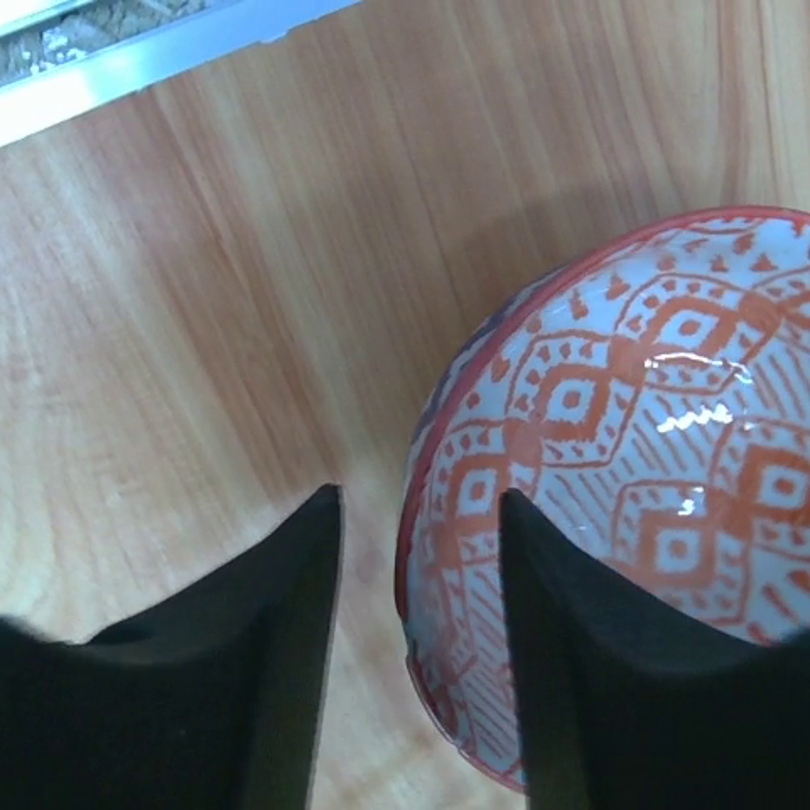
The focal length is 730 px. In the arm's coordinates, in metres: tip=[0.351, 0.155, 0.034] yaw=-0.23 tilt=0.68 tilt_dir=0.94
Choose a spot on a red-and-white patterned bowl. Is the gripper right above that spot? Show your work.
Red-and-white patterned bowl: pixel (706, 439)
Spot straight below the gripper: (388, 466)
Offset right in the image ≈ 0.063 m
Offset up in the image ≈ 0.011 m
Image right, in the arm's axes = (cos(yaw), sin(yaw)) = (cos(-0.23), sin(-0.23)) = (0.974, -0.228)
Image up, in the arm's axes = (-sin(yaw), cos(yaw)) = (0.228, 0.974)
Move = offset right × image right + offset up × image up = 0.063 × (0.974, -0.228) + 0.011 × (0.228, 0.974) = (0.064, -0.004) m
Target = tip + move = (0.351, 0.155) + (0.064, -0.004) = (0.415, 0.151) m
Distance to move = √(0.064² + (-0.004)²) = 0.064 m
Lined up (within 0.02 m)? 0.064 ≥ 0.02, so no
